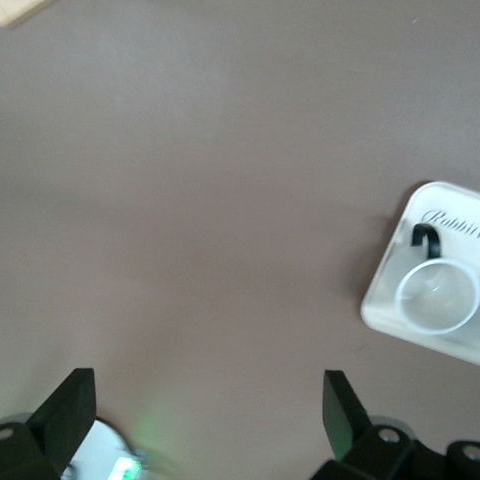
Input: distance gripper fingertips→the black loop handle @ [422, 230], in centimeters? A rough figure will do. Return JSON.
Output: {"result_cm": 41}
